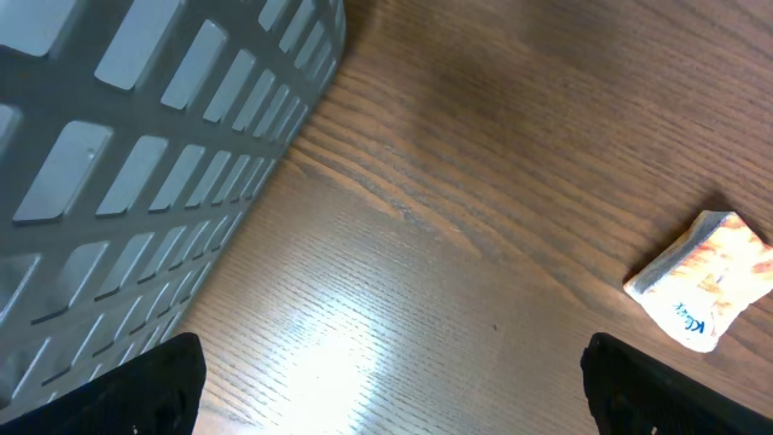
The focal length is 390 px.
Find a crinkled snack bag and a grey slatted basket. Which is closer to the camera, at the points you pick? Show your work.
Crinkled snack bag: pixel (693, 289), depth ≈ 23.1 cm
Grey slatted basket: pixel (162, 90), depth ≈ 11.5 cm
Comparison: 11.5 < 23.1
Closer: grey slatted basket
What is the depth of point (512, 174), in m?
0.27
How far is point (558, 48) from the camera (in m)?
0.26
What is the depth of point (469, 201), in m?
0.27
